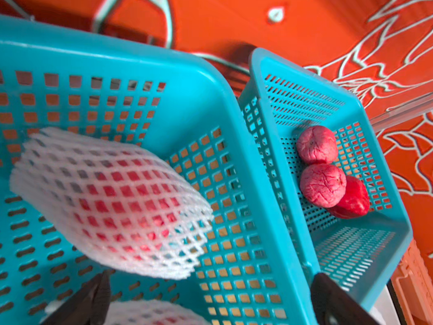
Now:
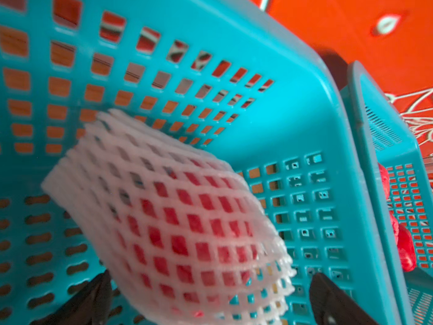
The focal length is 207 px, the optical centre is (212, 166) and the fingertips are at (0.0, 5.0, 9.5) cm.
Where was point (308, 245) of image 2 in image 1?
[235, 193]
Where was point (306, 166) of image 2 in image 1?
[213, 139]
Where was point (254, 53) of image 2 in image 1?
[134, 69]
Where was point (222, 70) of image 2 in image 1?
[116, 84]
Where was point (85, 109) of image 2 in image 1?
[29, 129]
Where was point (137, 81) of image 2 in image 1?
[57, 104]
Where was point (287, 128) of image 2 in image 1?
[196, 113]
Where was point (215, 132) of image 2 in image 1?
[143, 127]
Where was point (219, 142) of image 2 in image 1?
[150, 134]
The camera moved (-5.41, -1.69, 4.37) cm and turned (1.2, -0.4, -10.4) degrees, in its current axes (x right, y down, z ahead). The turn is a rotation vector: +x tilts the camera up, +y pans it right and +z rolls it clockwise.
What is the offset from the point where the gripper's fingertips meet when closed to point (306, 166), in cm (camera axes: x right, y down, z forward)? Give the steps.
Match in image 1: (213, 139)
Lens distortion: small
Without the rotation = (213, 139) rotated by (-1.2, 0.4, 10.4) degrees = (219, 144)
Disparity in x = 219 - 306 = -87 px
Pixels from centre = 219 - 212 = 7 px
Depth = (focal length * move right - pixels from centre * move ahead) / disparity = (207 * (-5.41) - 7 * 4.37) / (-87) = (-1119.87 - 30.59) / (-87) = -1150.46 / (-87) = 13.2 cm
Right of the camera = (x - centre x) * depth / focal length = (306 - 212) * 13.2 / 207 = 6.0 cm
Down from the camera = (y - centre y) * depth / focal length = (166 - 166) * 13.2 / 207 = 0.0 cm
From the fingertips = (right, down, depth) - fingertips = (6.0, 0.0, 13.2) - (0.0, 5.0, 9.5) = (6.0, -5.0, 3.7) cm
Would the fingertips close on that exact spot? no
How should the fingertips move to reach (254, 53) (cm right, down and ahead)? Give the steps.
Match in image 1: (134, 69)
Lens distortion: small
Without the rotation = (134, 69) rotated by (-1.2, 0.4, 10.4) degrees = (155, 62)
Disparity in x = 155 - 254 = -99 px
Pixels from centre = 155 - 212 = -57 px
Depth = (focal length * move right - pixels from centre * move ahead) / disparity = (207 * (-5.41) - (-57) * 4.37) / (-99) = (-1119.87 - (-249.09)) / (-99) = -870.78 / (-99) = 8.8 cm
Right of the camera ~ 1.8 cm
Down from the camera ~ -4.5 cm
From the fingertips = (right, down, depth) - fingertips = (1.8, -4.5, 8.8) - (0.0, 5.0, 9.5) = (1.8, -9.5, -0.7) cm
Would the fingertips close on that exact spot? no
